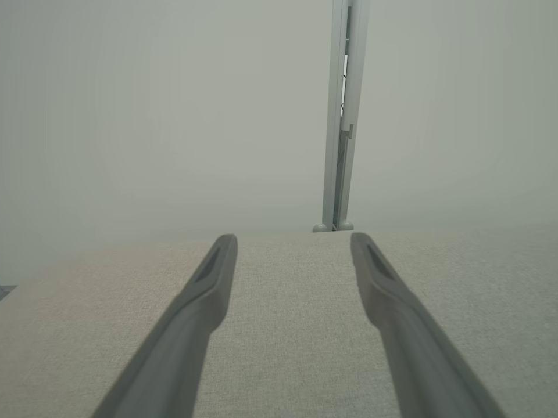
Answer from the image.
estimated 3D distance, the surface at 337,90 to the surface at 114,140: 52.7 cm
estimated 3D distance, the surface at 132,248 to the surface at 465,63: 80.0 cm
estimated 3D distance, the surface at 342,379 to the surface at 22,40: 84.0 cm
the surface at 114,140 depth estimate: 68.3 cm
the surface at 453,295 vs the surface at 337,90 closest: The surface at 453,295
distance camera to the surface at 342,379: 23.0 cm
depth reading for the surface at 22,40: 59.9 cm
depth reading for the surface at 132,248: 46.4 cm
